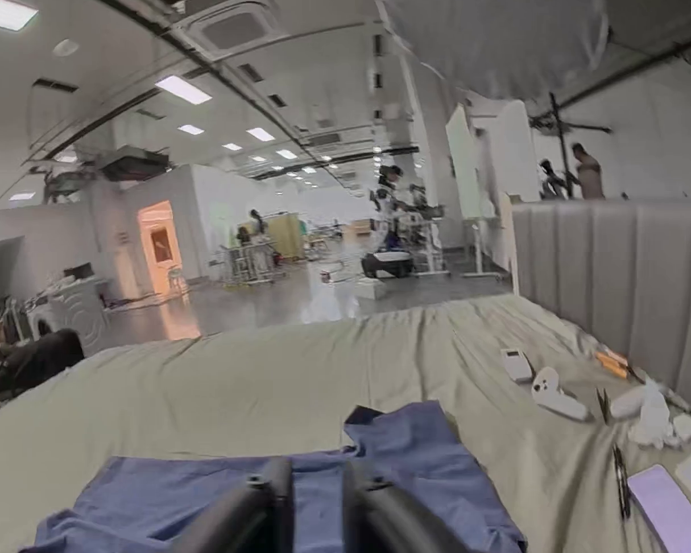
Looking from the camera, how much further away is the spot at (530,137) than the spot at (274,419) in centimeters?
~172 cm

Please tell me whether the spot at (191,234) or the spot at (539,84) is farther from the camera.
the spot at (191,234)

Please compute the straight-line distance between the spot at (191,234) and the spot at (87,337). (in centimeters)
~501 cm

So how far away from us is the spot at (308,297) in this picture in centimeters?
~412 cm

